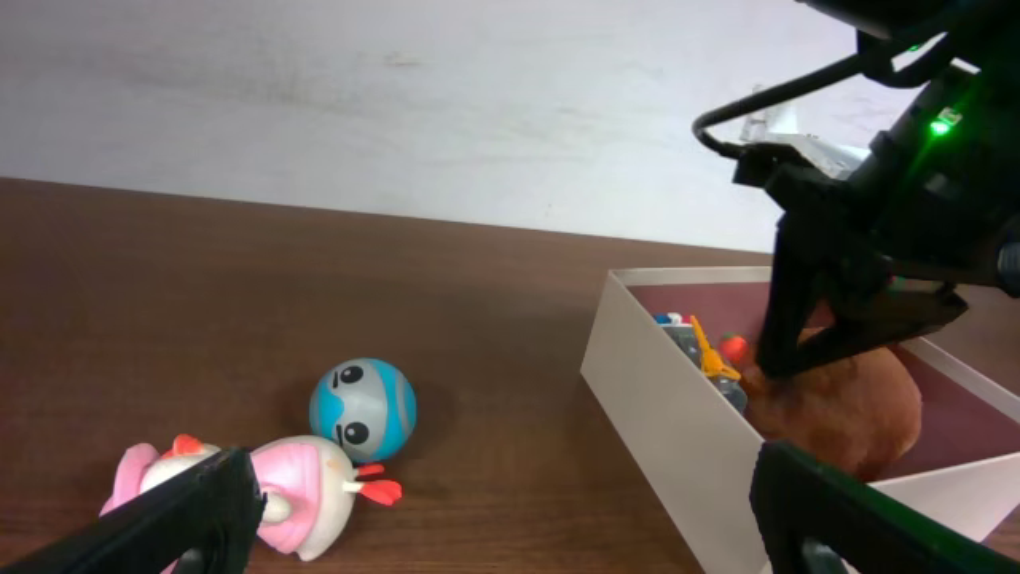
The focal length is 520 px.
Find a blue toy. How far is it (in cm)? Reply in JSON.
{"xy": [362, 412], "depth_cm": 27.0}
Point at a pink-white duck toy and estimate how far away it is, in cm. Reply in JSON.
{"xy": [306, 472], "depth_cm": 23.4}
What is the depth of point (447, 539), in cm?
26.9
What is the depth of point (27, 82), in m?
0.507
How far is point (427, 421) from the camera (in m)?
0.339
